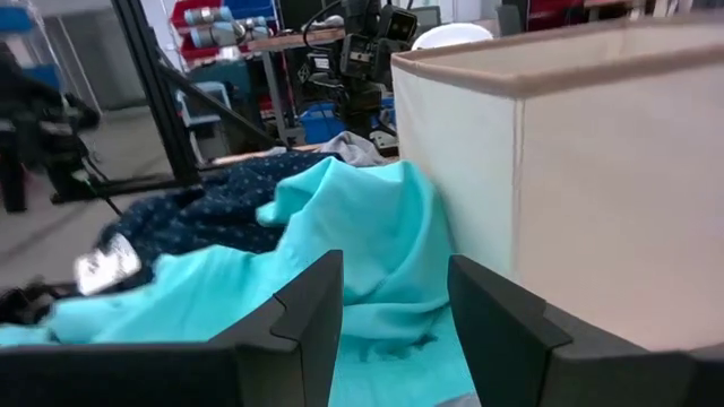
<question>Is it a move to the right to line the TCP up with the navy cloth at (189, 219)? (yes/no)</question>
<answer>No</answer>
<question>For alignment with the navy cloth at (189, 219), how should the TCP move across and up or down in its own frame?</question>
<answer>Left by 16.4 cm, down by 6.9 cm</answer>
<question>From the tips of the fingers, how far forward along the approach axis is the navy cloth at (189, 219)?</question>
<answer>19.9 cm</answer>
